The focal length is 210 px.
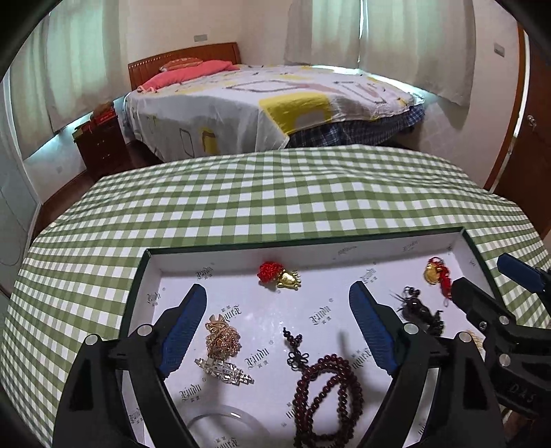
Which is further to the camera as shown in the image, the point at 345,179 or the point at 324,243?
the point at 345,179

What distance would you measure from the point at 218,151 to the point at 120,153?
1.638m

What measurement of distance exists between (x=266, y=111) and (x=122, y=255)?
359 millimetres

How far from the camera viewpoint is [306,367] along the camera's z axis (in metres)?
0.123

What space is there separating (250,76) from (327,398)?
108.8 cm

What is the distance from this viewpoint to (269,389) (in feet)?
0.387

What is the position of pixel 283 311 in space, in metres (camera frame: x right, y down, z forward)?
(0.004, 0.065, 0.160)

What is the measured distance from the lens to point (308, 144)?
49.7cm

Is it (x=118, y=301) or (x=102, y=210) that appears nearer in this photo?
(x=118, y=301)

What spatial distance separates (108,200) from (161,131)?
0.740 metres

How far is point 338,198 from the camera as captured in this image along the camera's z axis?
0.248 meters

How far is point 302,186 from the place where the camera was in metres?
0.266

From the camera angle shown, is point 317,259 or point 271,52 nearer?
point 317,259

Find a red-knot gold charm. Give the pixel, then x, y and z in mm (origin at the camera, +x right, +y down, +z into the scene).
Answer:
[281, 276], at (2, 39, 177)

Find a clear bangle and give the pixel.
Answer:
(224, 417)

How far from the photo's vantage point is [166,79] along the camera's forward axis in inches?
50.19

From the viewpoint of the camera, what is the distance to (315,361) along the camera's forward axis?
131mm

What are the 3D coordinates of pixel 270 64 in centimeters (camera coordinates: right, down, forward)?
(-9.1, -183.4, 180.1)

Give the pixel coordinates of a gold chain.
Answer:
(222, 336)

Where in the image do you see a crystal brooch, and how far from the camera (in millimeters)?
(224, 370), 124 millimeters

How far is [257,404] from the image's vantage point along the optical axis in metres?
0.110
